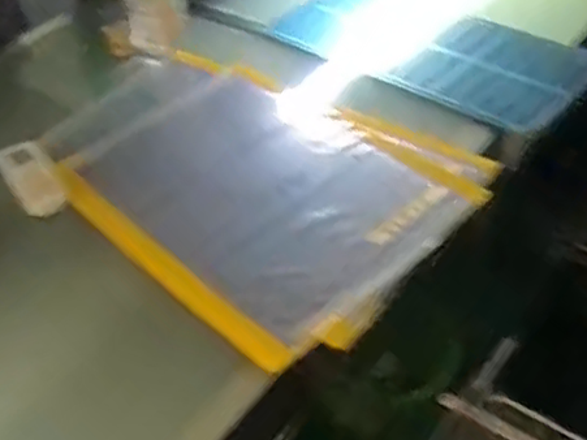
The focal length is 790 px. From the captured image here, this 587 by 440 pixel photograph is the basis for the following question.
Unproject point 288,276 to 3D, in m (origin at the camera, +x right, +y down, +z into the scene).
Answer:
(-0.006, 0.064, 0.901)

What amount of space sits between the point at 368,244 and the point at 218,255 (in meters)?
0.18

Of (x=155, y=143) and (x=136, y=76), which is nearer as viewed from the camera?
(x=155, y=143)

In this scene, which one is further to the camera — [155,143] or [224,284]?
[155,143]

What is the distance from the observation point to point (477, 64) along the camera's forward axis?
1.20m

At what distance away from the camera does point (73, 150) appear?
1057 millimetres

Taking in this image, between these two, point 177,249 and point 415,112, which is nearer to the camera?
point 177,249

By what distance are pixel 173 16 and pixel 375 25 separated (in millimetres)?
740

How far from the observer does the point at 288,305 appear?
34.12 inches

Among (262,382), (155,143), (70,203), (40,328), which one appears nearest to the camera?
(262,382)

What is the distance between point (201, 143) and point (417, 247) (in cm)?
33.7

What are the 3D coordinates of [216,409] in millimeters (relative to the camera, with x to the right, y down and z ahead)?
(-77, 188, 788)

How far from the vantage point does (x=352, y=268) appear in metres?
0.90

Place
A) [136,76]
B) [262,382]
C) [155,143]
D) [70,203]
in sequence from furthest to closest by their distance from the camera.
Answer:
[136,76], [155,143], [70,203], [262,382]

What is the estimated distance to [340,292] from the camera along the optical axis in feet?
2.86

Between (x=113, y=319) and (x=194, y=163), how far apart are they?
9.73 inches

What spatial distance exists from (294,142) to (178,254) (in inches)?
9.15

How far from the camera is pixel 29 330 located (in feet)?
2.94

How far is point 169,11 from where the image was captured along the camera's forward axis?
48.19 inches

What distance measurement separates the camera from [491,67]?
3.947ft

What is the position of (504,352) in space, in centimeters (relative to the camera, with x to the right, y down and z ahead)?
(27.0, 16.9, 102.3)

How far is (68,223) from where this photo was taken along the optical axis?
977 mm

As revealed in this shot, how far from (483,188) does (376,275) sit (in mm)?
203
